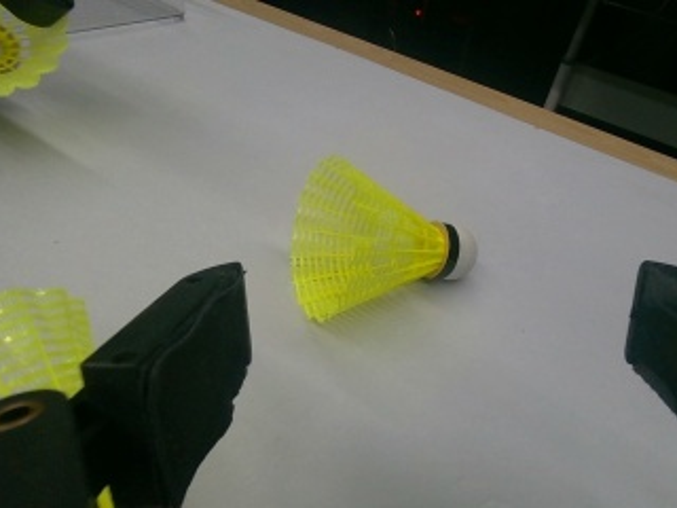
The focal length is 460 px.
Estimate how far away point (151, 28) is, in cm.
39.1
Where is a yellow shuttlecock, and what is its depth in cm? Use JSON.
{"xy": [356, 267], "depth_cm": 21.0}
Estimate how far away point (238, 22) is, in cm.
43.7
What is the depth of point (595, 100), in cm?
157.9
